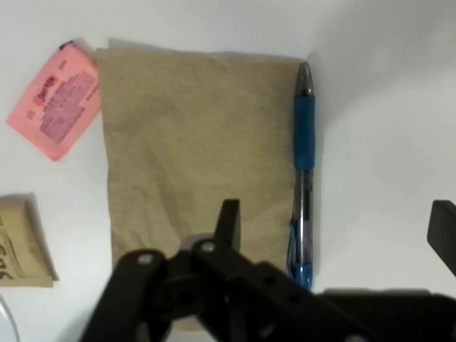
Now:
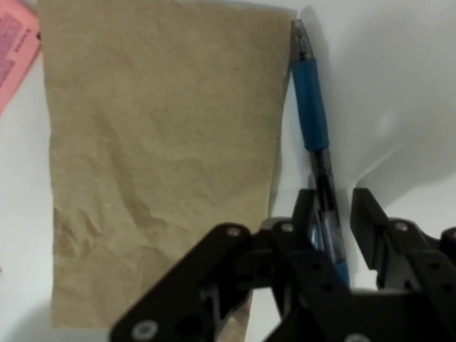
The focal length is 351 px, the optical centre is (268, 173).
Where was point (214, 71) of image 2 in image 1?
[242, 111]
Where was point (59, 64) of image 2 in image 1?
[115, 111]
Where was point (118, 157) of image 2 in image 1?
[165, 184]
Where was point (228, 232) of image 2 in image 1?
on the gripper
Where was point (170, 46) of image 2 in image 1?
[206, 93]
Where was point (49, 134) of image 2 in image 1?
[106, 167]
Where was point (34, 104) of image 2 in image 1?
[94, 143]
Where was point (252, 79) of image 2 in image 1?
[274, 116]
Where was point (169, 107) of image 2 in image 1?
[206, 142]
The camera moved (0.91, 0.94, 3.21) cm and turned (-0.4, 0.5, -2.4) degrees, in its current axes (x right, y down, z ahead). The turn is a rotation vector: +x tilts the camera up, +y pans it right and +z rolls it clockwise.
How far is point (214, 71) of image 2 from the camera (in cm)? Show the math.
Match in image 1: (242, 111)
Lens distortion: small
With the camera's turn undone = (242, 111) rotated by (0.4, -0.5, 2.4) degrees = (242, 107)
Shift in y = 107 − 71 = 36 px
Pixels from centre = 107 − 173 = -66 px
Depth = (focal length × move down − pixels from centre × move ahead) / shift = (351 × 0.94 − (-66) × 3.21) / 36 = (329.94 − (-211.86)) / 36 = 541.8 / 36 = 15.0 cm
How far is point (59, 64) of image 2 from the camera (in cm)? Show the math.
Match in image 1: (115, 111)
Lens distortion: small
With the camera's turn undone = (115, 111) rotated by (0.4, -0.5, 2.4) degrees = (114, 102)
Shift in x = 114 − 59 = 55 px
Pixels from centre = 114 − 268 = -154 px
Depth = (focal length × move right − pixels from centre × move ahead) / shift = (351 × 0.91 − (-154) × 3.21) / 55 = (319.41 − (-494.34)) / 55 = 813.75 / 55 = 14.8 cm
